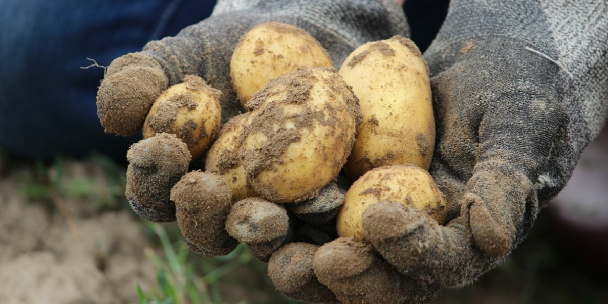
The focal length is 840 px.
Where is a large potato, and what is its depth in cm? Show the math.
Position in the image: (390, 106)
Opposite edges: (387, 40), (393, 164)
Size in the image = sqrt((393 - 387)^2 + (164 - 40)^2) = 124 px
Physical size ≈ 6.8 cm
Depth = focal length * physical size / size in the image = 840 * 6.8 / 124 = 46.1 cm
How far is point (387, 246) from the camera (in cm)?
37.6
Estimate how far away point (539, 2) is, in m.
0.503
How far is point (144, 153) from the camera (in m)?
0.401
